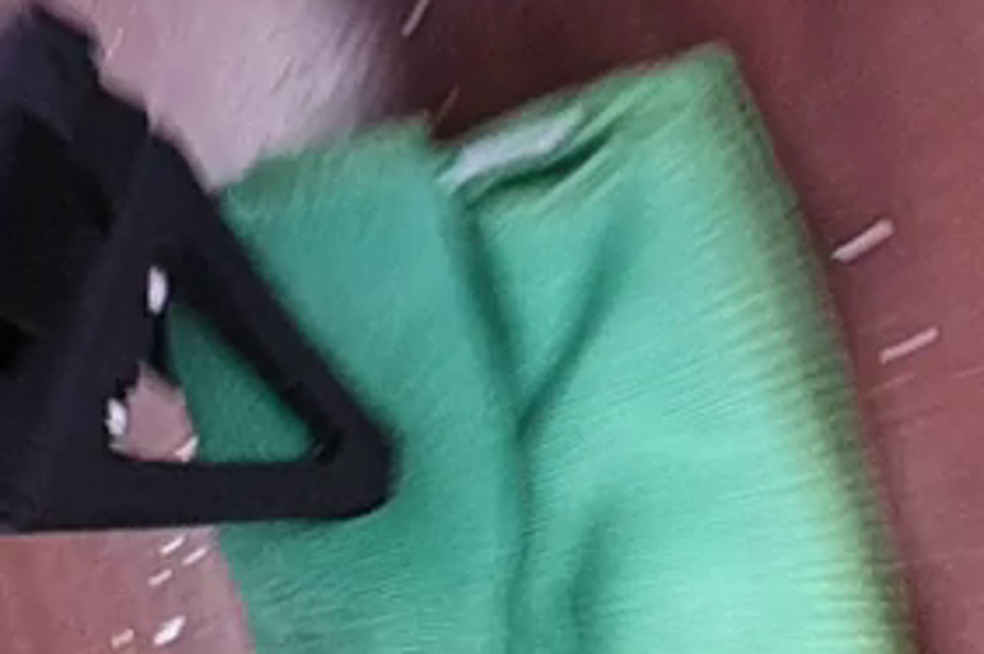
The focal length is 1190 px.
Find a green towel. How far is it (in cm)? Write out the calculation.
Pixel: (625, 557)
Edge pixels: (246, 600), (856, 454)
Apparent size = sqrt((856 - 246)^2 + (600 - 454)^2) = 627 px
Physical size ≈ 12.0 cm
Distance = focal length * physical size / apparent size = 1190 * 12.0 / 627 = 22.8 cm
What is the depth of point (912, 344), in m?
0.217
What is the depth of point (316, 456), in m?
0.210
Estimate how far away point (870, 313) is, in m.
0.221
